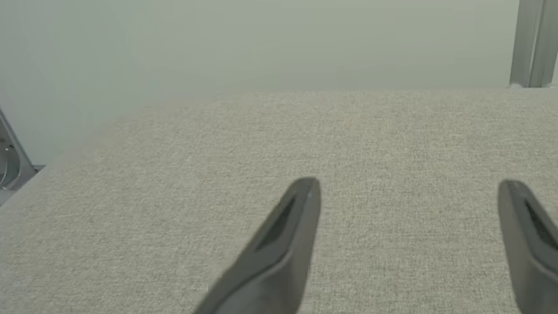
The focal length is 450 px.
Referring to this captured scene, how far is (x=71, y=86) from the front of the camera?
930 millimetres

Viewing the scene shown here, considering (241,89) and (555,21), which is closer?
(555,21)

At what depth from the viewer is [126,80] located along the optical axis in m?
0.894

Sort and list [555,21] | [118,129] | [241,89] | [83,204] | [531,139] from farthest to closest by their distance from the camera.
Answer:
[241,89]
[555,21]
[118,129]
[83,204]
[531,139]

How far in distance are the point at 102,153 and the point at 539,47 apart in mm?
646

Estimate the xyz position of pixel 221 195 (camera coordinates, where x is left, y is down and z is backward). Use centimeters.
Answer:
(4.0, 2.8, -34.2)

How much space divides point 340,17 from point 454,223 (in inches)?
21.13

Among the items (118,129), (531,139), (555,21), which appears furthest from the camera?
(555,21)

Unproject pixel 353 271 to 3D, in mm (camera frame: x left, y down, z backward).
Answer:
(-42, 66, -252)

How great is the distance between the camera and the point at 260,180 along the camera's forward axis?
34.7 cm

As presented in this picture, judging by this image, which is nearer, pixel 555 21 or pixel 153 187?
pixel 153 187

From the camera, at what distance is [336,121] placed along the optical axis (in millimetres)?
408

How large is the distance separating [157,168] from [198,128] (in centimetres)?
7.0

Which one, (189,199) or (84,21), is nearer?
(189,199)

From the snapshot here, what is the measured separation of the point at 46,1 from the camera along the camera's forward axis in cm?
84.4

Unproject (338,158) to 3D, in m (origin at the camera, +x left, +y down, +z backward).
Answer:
(-0.047, 0.001, -0.349)

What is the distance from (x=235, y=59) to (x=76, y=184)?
0.461 m

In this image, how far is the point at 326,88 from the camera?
0.802m

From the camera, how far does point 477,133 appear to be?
0.347 m

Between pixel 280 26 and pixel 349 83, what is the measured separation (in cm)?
14.9

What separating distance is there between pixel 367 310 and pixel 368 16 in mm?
585

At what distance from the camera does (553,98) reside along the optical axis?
0.392 meters

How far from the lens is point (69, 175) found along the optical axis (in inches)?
16.85
